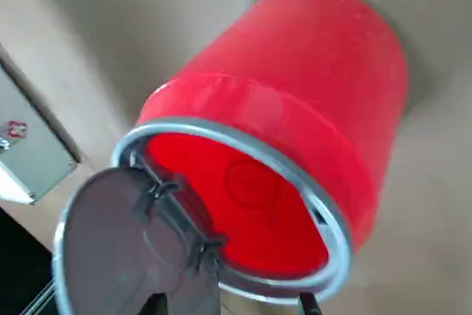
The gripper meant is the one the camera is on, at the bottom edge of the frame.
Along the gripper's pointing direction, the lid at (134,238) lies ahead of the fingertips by 6.1 cm.
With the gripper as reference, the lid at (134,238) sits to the left.
